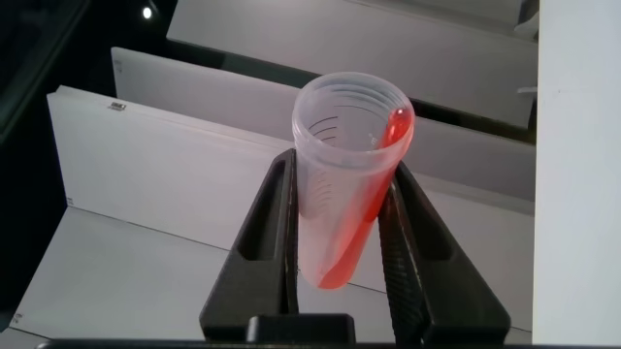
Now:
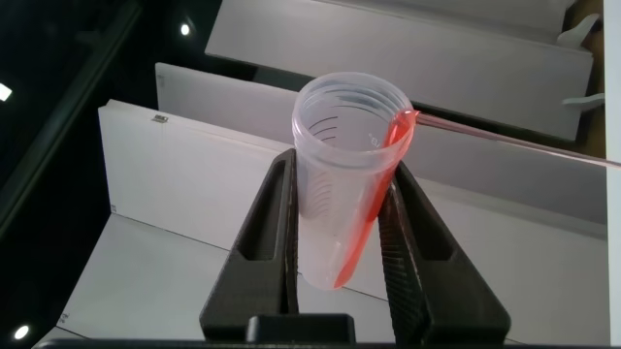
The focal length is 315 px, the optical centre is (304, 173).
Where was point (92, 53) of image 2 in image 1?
[42, 35]
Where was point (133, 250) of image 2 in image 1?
[94, 244]
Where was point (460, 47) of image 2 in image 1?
[424, 36]
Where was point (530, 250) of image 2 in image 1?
[484, 231]
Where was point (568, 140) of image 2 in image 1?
[521, 127]
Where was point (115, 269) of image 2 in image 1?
[75, 265]
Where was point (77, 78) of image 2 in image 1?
[25, 62]
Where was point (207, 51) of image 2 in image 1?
[168, 36]
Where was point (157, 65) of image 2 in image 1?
[113, 50]
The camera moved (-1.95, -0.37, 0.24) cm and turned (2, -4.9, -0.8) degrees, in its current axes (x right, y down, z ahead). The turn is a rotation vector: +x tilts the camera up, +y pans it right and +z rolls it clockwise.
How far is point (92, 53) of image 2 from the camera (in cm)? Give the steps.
Match in image 1: (42, 35)
Lens distortion: small
With the camera's turn undone = (42, 35) rotated by (-2, 4.9, 0.8) degrees = (90, 53)
Parallax in x = 90 - 92 = -2 px, too small to triangulate
Estimated depth ≈ 229.6 cm
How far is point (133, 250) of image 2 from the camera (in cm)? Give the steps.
Match in image 1: (94, 244)
Lens distortion: small
With the camera's turn undone = (94, 244) rotated by (-2, 4.9, 0.8) degrees = (128, 249)
Parallax in x = 128 - 133 = -5 px, too small to triangulate
Estimated depth ≈ 112.1 cm
